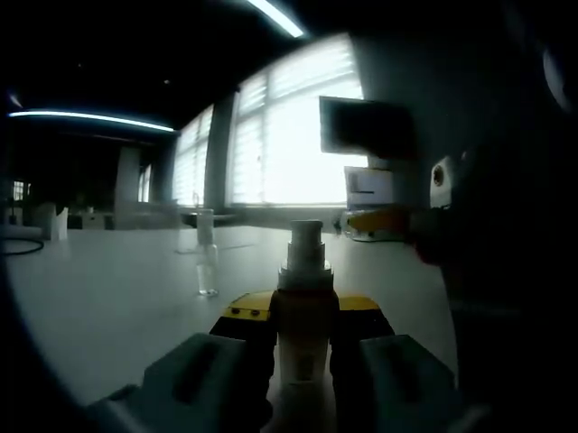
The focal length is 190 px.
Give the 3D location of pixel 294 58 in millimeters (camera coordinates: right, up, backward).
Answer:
(10, 1634, -1612)

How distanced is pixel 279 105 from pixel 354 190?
128.8 cm

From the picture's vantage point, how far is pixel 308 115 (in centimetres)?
151.3

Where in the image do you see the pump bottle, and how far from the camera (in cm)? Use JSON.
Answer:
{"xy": [304, 329], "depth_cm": 8.6}

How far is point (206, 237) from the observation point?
0.23 meters

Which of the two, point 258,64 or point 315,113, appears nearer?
point 315,113

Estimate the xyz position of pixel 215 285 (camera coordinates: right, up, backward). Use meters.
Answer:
(-0.112, -0.109, -0.243)

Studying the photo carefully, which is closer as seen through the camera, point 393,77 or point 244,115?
point 393,77

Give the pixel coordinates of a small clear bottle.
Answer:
[206,262]

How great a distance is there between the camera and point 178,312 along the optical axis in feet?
0.55

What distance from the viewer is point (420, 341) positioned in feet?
0.37

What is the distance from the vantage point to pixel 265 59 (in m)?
1.88

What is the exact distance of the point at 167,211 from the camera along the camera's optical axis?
1.02 meters

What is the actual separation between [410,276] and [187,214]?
248.3 cm

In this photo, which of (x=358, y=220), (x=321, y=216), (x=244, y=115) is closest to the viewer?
(x=358, y=220)

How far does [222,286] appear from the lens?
27.3 centimetres

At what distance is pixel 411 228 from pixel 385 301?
0.10 meters

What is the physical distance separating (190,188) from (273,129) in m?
1.86

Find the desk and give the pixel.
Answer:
[108,307]

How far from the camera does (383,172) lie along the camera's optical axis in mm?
957
